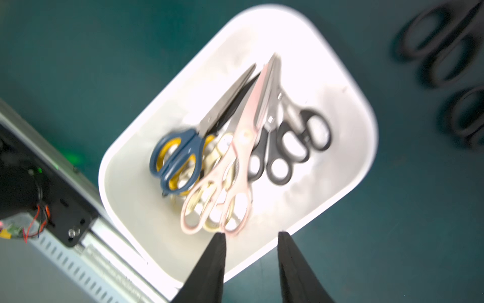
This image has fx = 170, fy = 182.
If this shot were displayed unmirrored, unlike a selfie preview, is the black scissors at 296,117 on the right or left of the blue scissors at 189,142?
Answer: right
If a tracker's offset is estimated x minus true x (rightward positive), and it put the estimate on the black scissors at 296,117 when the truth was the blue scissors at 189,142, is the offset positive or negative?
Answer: positive
